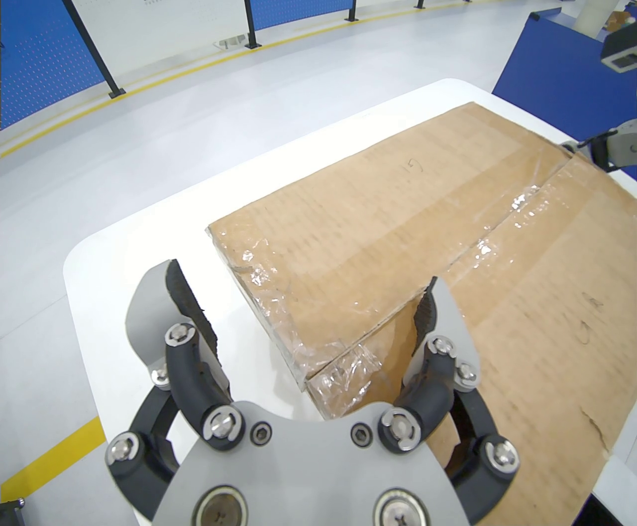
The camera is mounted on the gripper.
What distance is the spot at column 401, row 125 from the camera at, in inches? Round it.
20
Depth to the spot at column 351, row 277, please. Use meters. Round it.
0.14
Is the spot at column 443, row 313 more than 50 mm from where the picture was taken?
yes
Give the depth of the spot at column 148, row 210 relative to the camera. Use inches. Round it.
15
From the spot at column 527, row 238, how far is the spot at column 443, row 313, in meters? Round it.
0.11
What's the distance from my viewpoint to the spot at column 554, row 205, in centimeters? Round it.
17
